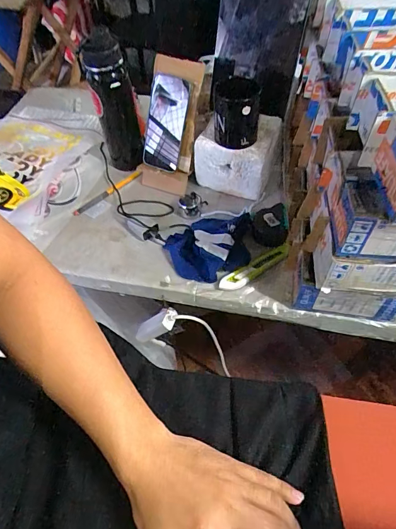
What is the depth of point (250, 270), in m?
0.628
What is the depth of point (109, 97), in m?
0.695
